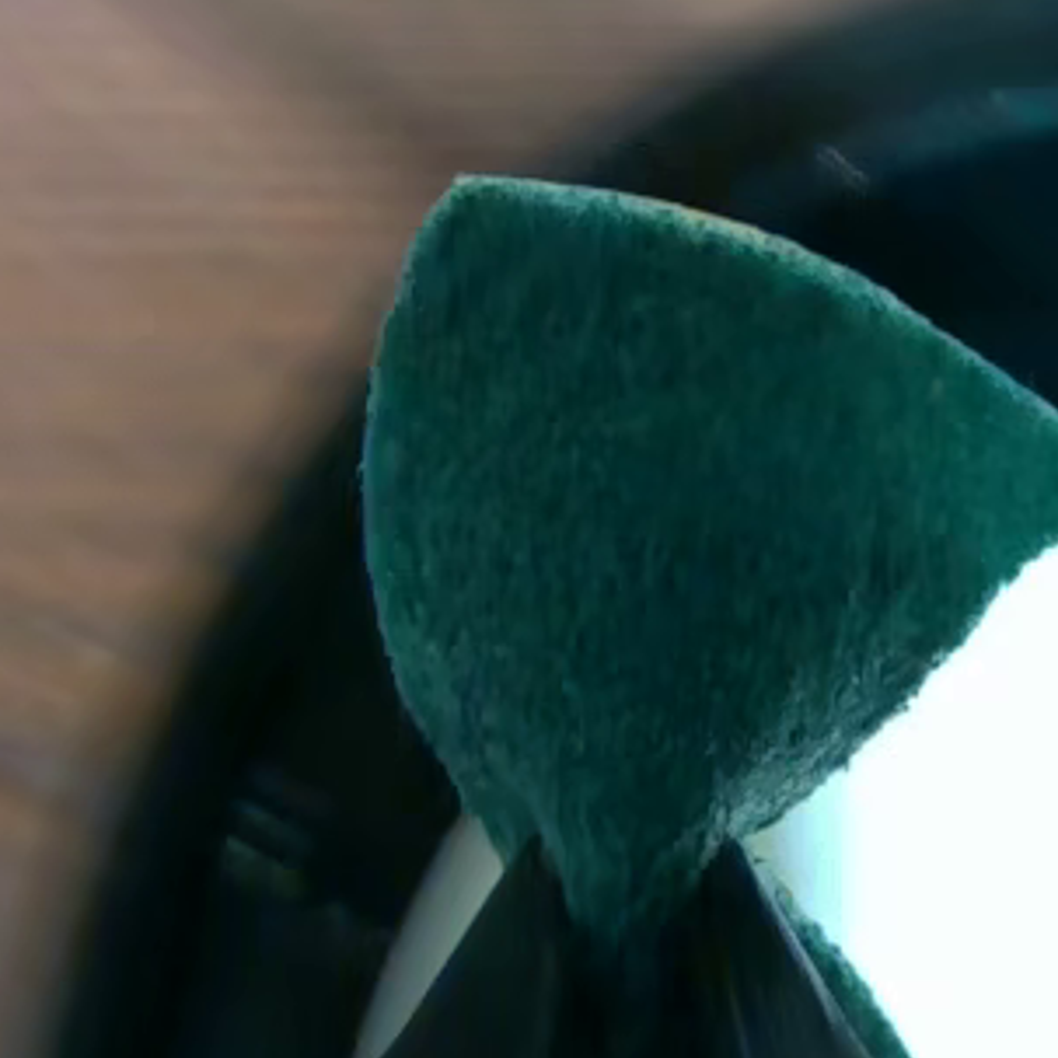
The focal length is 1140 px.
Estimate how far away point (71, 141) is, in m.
0.170
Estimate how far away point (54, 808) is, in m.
0.142
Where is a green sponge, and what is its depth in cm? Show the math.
Location: (714, 487)
Edge pixels: (406, 696), (862, 279)
Span in the image = sqrt((862 - 406)^2 + (696 - 279)^2) = 618 px
Actual span: about 4.9 cm
Distance from the camera = focal length * actual span / span in the image = 1140 * 4.9 / 618 = 9.0 cm
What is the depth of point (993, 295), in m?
0.179
